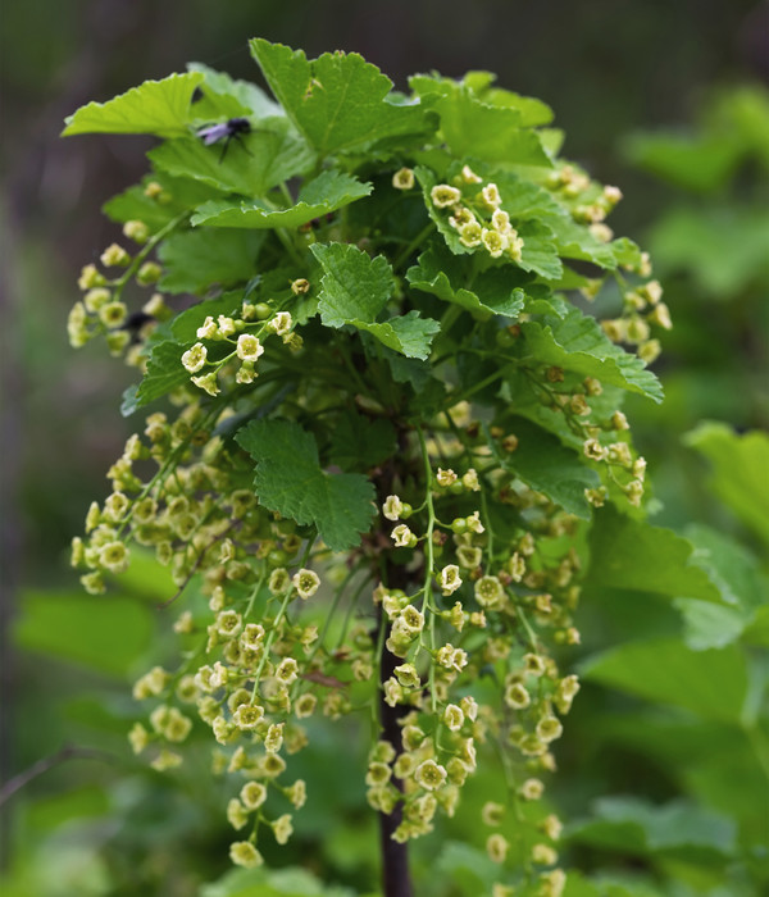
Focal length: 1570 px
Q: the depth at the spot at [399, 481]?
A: Approximately 11.6 in
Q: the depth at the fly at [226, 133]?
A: Approximately 11.1 in
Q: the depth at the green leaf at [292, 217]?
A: Approximately 10.4 in
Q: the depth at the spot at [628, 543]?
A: Approximately 12.0 in
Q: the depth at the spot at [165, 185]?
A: Approximately 11.7 in
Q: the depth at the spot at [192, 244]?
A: Approximately 11.7 in
